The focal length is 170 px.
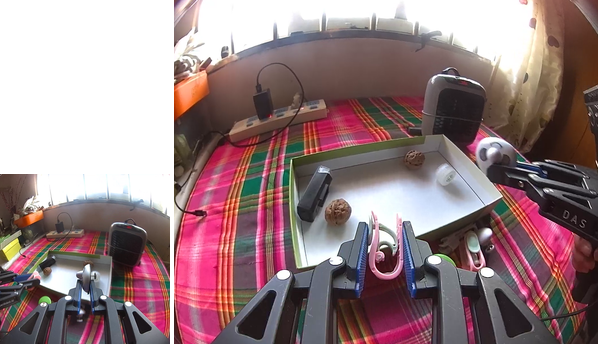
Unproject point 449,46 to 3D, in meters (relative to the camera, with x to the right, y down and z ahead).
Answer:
(0.219, -0.442, 0.464)

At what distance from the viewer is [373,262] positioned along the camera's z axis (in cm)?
9.5

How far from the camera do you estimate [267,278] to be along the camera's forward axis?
12.1 cm

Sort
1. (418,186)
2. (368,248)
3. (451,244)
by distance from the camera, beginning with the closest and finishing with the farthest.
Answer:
(368,248)
(451,244)
(418,186)

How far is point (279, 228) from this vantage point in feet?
0.551

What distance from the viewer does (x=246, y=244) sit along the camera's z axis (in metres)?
0.142

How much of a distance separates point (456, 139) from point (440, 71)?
14.58 inches

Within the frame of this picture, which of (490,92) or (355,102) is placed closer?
(355,102)

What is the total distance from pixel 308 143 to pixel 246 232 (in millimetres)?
191

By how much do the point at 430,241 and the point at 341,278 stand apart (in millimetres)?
127

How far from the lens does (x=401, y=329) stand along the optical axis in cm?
10.5

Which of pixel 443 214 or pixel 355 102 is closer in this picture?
pixel 443 214

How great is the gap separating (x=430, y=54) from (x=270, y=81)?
0.498m

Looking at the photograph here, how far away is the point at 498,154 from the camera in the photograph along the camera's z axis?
13.7 cm

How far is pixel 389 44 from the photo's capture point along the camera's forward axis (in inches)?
16.39

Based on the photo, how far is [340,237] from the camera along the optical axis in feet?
0.555

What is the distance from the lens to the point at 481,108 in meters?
0.268

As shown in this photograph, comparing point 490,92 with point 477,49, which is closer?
point 477,49

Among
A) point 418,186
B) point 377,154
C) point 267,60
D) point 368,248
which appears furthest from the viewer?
point 267,60

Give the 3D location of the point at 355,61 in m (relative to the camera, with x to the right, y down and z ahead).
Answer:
(-0.086, -0.319, 0.422)

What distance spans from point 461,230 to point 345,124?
30.2cm

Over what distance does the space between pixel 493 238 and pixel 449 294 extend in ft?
0.573
